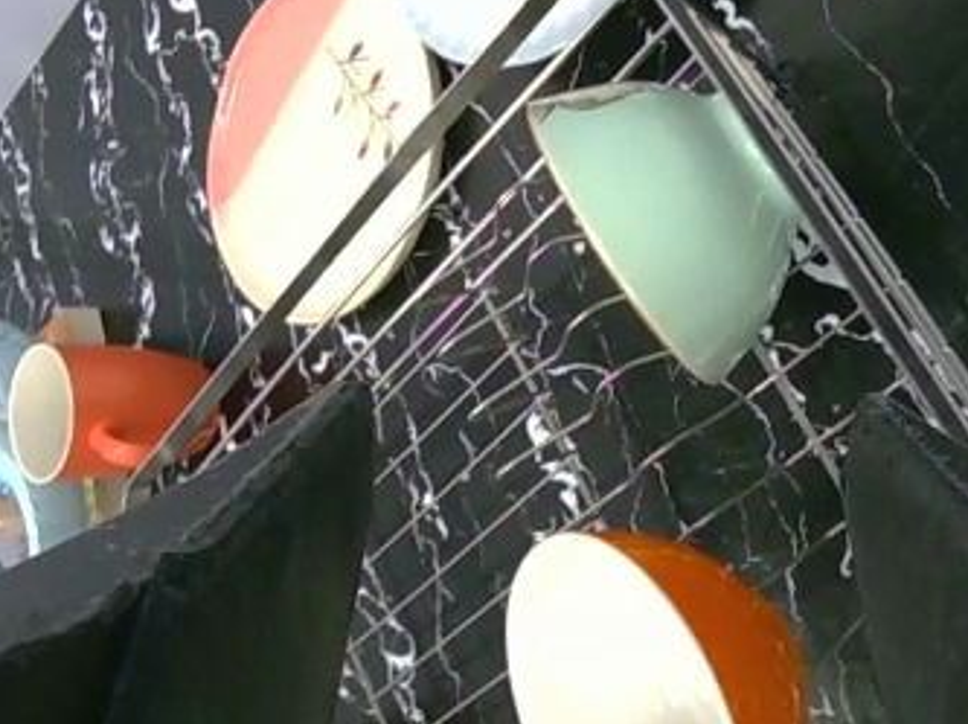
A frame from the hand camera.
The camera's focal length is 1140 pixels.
The longest visible dimension of the pale green bowl seen at (670, 184) is 3.9 inches.
Looking at the rack seen at (533, 411) and the cup seen at (643, 684), the camera sits closer to the cup.
The depth of the pale green bowl seen at (670, 184) is 14.3 inches.
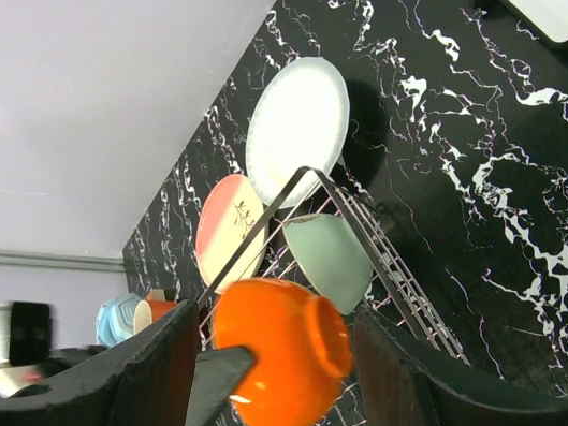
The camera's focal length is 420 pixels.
The depth of the pale green bowl seen at (333, 261) is 15.8 inches.
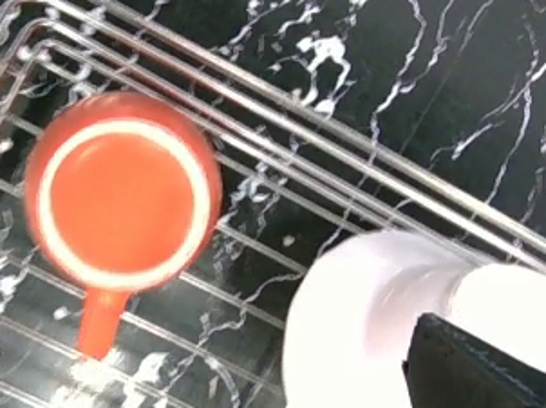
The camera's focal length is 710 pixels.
The depth of the orange-red mug seen at (123, 192) is 9.4 inches.
